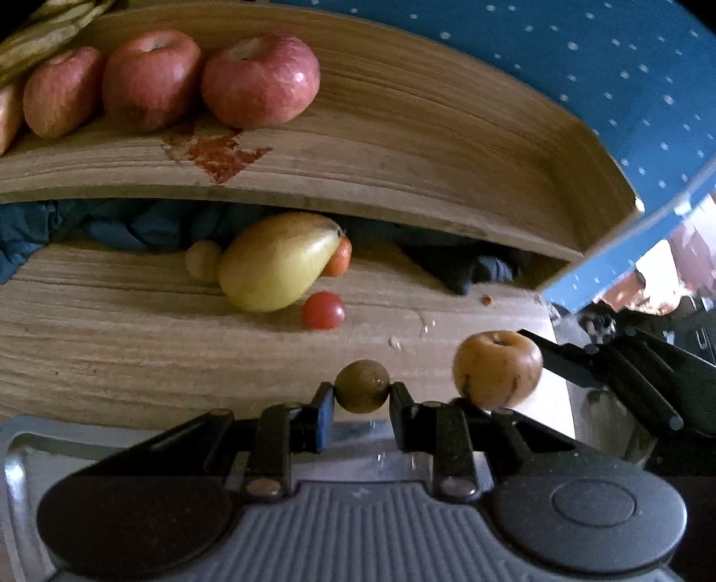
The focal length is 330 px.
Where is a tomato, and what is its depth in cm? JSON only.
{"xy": [324, 310], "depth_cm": 19.4}
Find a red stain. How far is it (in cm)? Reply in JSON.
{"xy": [219, 156], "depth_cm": 15.8}
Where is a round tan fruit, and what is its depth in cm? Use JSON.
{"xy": [496, 366], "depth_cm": 14.3}
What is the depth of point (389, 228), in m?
0.22
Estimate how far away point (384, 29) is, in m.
0.16
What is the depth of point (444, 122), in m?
0.23
